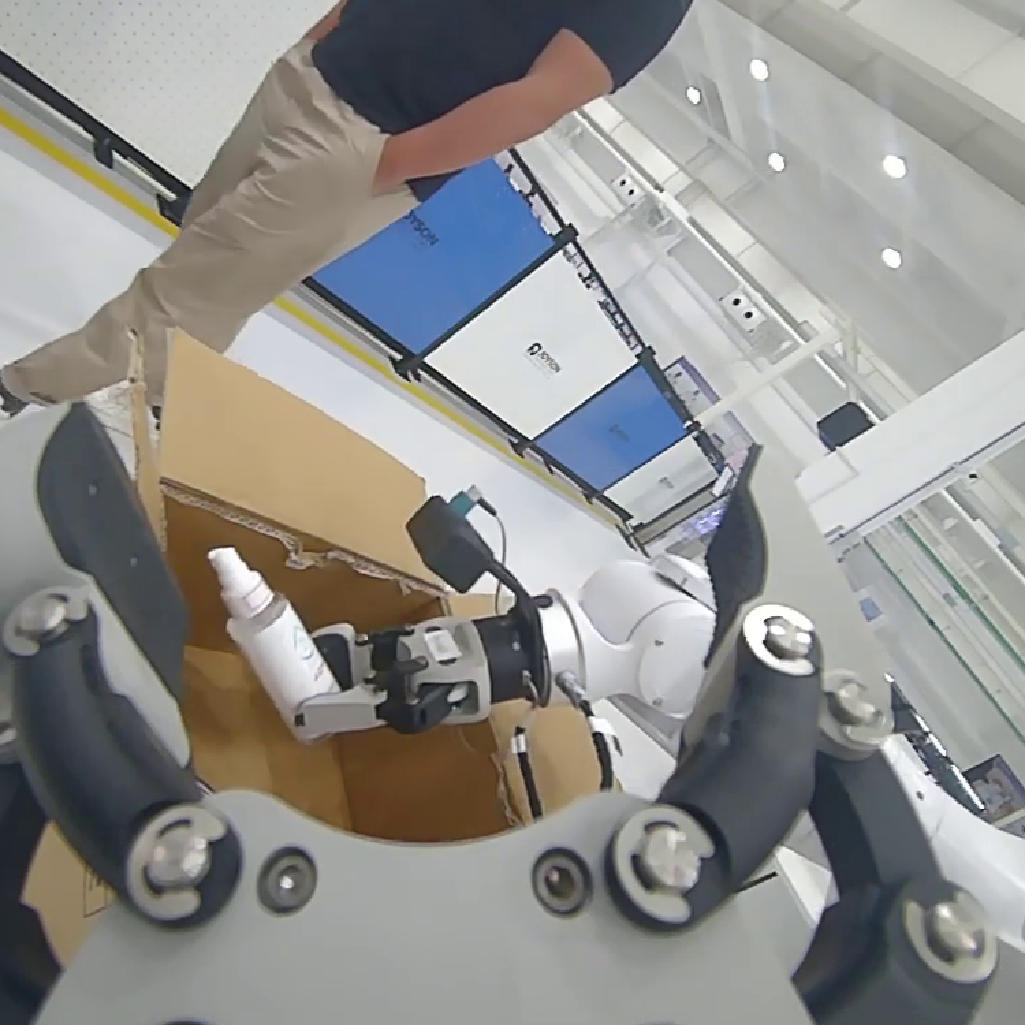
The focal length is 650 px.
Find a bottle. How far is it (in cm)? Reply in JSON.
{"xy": [268, 630], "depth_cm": 39.1}
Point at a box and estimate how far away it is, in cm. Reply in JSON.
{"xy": [275, 479], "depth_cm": 46.6}
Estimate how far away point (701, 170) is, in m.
6.407
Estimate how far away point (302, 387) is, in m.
2.502
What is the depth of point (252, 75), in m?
2.164
